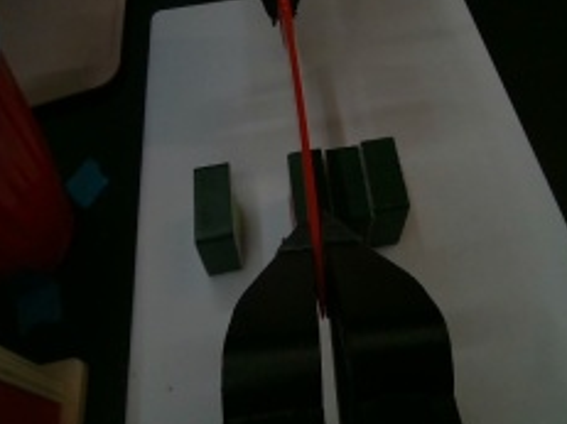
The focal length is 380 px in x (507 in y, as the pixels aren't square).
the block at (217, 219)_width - 0.023 m.
